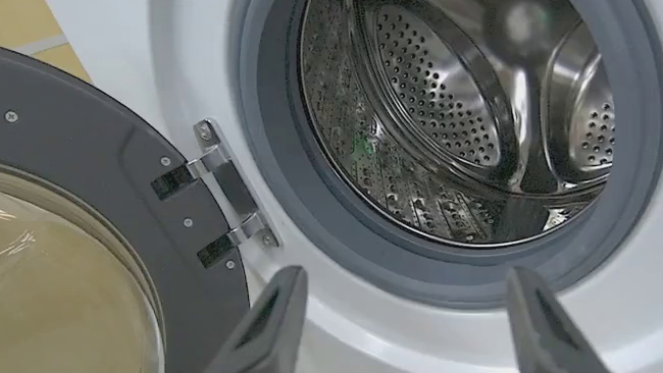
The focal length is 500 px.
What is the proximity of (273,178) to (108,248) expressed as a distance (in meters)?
0.150

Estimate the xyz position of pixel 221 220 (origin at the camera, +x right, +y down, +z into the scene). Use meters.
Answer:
(-0.103, 0.034, 0.493)

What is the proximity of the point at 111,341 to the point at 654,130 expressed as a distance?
1.417 feet

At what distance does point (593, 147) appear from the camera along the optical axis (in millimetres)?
631

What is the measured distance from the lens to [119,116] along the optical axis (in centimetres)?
43.8

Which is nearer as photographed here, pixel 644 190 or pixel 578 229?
pixel 644 190

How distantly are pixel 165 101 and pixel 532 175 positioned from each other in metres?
0.518

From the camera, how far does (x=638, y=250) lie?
0.322 m

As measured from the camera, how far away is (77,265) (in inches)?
16.19

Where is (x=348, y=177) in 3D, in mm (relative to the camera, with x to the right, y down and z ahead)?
(18, -8, 530)

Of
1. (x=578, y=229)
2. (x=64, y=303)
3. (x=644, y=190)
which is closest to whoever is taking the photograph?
(x=644, y=190)

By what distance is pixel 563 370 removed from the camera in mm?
77

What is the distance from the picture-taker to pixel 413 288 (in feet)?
1.502

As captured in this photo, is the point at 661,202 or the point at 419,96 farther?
the point at 419,96

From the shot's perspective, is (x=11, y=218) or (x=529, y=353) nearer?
(x=529, y=353)

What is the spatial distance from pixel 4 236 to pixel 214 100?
0.196m

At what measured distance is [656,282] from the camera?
32.3 centimetres

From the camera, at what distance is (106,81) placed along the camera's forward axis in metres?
0.512

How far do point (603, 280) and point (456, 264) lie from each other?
0.140m

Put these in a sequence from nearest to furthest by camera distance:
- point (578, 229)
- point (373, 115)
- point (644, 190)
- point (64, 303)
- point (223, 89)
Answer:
point (644, 190)
point (578, 229)
point (64, 303)
point (223, 89)
point (373, 115)

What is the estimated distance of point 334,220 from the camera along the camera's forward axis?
1.616 feet

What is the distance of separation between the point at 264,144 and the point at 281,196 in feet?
0.172

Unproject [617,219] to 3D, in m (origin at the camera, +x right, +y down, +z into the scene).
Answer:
(0.194, 0.021, 0.319)
